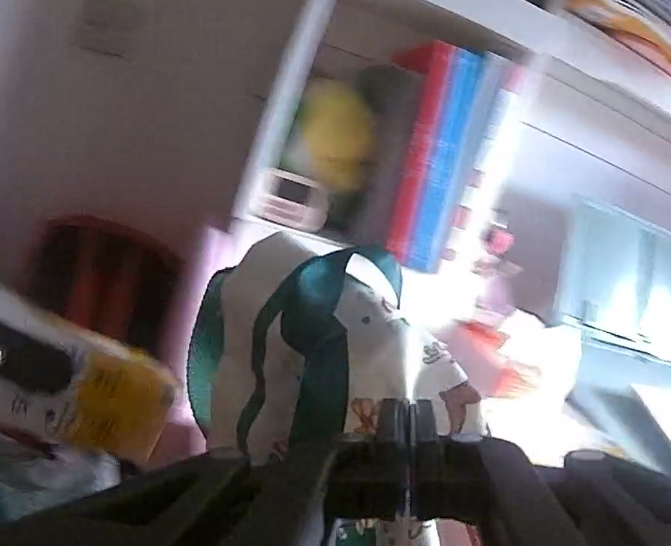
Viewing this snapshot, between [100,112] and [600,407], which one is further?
[100,112]

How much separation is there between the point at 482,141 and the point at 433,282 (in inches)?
7.52

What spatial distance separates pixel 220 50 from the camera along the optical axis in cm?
78.4

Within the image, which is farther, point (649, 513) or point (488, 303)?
point (488, 303)

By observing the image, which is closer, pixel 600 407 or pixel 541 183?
pixel 600 407

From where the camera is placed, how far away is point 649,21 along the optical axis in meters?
0.610

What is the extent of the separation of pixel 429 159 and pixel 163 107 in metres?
0.415

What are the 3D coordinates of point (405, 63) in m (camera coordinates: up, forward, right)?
(0.285, 0.721, 0.089)

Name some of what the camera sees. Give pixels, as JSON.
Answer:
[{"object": "white tote bag", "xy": [344, 342]}]

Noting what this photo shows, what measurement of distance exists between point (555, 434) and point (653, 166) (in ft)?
2.222

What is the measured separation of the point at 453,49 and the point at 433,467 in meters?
0.616

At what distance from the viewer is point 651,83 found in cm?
70.2

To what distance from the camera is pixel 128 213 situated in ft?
2.699

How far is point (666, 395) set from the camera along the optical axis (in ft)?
2.067

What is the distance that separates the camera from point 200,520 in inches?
2.74

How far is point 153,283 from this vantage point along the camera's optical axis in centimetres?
80.5

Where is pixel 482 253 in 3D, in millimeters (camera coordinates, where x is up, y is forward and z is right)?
(27, 755, 202)

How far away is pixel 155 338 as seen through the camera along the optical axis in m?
0.807
